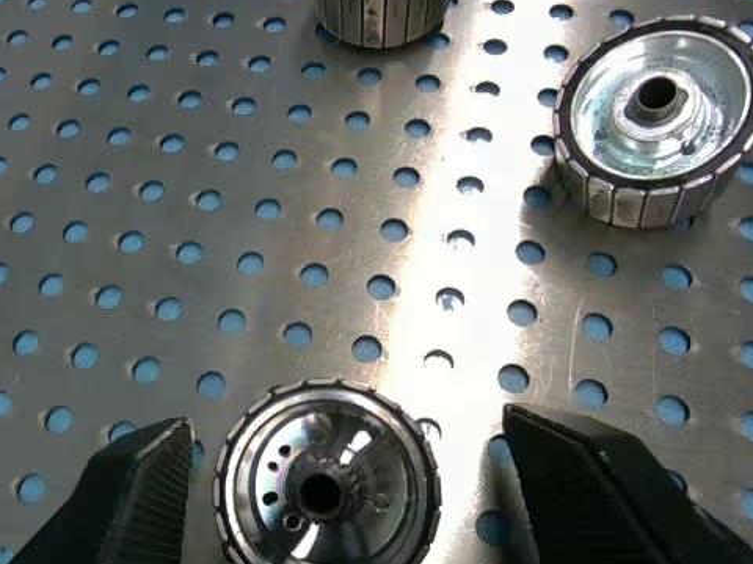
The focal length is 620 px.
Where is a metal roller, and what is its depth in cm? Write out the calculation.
Position in the image: (374, 7)
Edge pixels: (316, 7), (446, 7)
Apparent span = 446 − 316 = 130 px
Actual span ≈ 3.4 cm
Depth = focal length × actual span / apparent span = 620 × 3.4 / 130 = 16.2 cm
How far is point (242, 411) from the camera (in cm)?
12.7
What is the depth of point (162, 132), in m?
0.160
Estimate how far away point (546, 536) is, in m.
0.092
